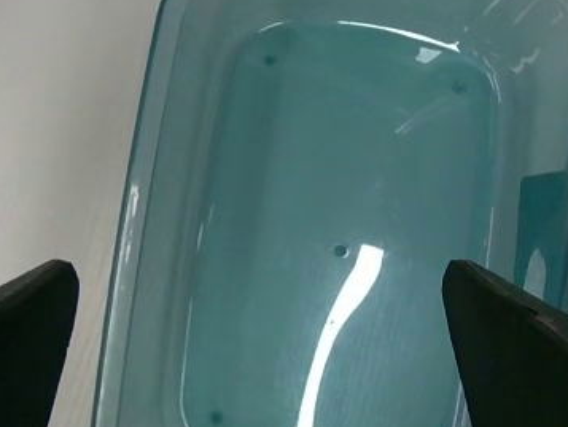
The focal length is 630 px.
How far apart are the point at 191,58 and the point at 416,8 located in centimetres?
14.6

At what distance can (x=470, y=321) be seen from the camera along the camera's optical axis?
0.439 ft

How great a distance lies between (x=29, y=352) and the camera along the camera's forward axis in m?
0.120

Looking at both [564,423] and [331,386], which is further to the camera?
[331,386]

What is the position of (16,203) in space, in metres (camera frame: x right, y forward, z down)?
(-0.176, 0.406, -0.007)

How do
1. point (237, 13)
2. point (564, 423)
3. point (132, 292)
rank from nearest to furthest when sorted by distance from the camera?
1. point (564, 423)
2. point (132, 292)
3. point (237, 13)

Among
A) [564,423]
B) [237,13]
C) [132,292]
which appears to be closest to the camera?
[564,423]

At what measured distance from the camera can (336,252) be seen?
41.2 cm

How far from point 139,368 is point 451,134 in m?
0.247

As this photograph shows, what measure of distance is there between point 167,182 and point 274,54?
0.120 metres

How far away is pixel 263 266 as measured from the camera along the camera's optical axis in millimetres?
410

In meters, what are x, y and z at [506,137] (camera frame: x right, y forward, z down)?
(0.147, 0.412, -0.050)

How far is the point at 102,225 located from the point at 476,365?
0.320m

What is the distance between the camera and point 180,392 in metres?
0.405

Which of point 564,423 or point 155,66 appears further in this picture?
point 155,66

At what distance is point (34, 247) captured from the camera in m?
0.406

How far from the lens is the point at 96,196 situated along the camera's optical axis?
1.339ft

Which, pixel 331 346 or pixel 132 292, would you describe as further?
pixel 331 346

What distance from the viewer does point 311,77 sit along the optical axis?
0.414 metres

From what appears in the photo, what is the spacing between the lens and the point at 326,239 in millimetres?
412

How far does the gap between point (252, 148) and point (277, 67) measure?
0.187ft

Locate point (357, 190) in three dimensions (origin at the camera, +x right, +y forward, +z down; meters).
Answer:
(0.048, 0.414, -0.016)

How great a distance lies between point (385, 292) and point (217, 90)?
6.80 inches
